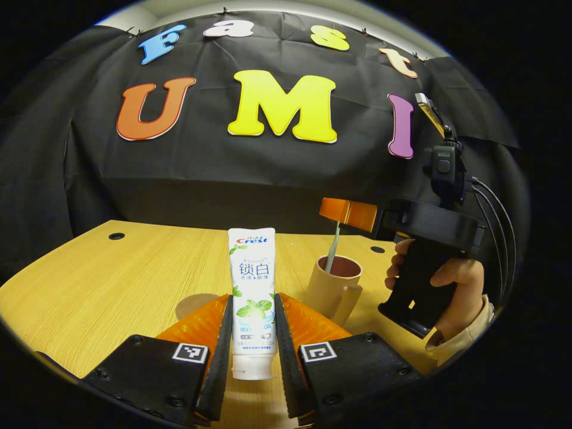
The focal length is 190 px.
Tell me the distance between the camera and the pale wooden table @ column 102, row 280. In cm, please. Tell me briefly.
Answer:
Estimated at 21.2 cm.
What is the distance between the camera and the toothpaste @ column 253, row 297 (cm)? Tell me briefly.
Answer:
It's about 11.4 cm away.
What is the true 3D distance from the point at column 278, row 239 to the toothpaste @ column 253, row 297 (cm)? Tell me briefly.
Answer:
About 47.5 cm apart.
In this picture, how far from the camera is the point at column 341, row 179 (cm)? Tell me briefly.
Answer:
Close to 61.2 cm.
